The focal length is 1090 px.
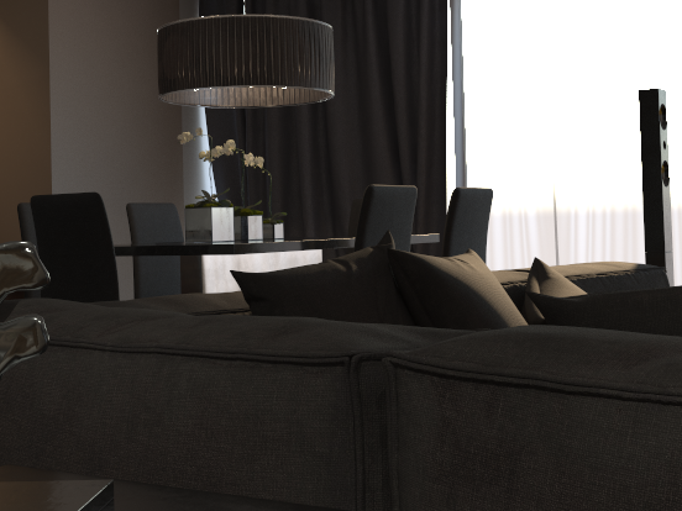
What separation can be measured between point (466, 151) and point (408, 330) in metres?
6.06

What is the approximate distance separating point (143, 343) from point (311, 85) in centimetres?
329

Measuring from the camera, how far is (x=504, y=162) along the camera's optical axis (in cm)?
722

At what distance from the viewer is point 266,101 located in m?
5.19

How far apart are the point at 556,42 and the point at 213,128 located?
2652 millimetres

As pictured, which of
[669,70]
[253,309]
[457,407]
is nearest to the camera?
[457,407]

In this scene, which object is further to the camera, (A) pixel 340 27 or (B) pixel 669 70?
(A) pixel 340 27

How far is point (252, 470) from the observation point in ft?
4.23

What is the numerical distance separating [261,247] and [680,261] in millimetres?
3493

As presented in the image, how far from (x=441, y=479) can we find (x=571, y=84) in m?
6.22

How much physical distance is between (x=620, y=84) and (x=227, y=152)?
3044mm

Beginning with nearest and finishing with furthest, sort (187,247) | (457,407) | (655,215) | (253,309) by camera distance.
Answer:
(457,407) < (253,309) < (655,215) < (187,247)

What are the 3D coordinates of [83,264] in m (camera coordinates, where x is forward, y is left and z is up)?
(4.05, 0.95, -0.03)

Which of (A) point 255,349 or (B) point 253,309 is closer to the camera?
(A) point 255,349

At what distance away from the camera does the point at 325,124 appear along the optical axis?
7.67m

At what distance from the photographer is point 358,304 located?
2.19m

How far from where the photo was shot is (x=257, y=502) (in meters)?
1.03

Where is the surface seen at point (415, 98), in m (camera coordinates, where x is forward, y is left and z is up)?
(7.36, -0.51, 1.08)

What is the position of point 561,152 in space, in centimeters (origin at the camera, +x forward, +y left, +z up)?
(702, -144, 67)

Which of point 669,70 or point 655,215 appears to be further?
point 669,70

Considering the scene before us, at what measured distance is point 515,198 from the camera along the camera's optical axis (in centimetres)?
719

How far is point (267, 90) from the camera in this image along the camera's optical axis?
4.76 m

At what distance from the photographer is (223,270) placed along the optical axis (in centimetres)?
468
